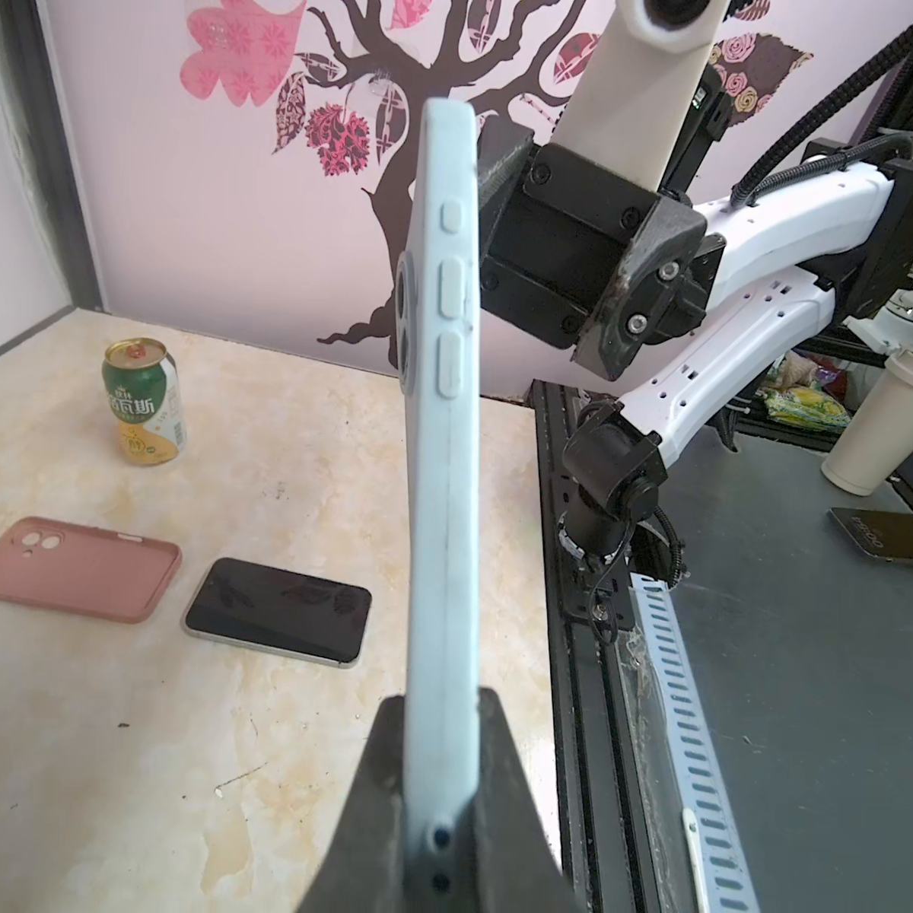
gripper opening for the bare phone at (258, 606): 69 mm.
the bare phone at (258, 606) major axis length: 148 mm.
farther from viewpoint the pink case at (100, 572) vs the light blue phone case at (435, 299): The pink case.
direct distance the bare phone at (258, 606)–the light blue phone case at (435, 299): 416 mm.
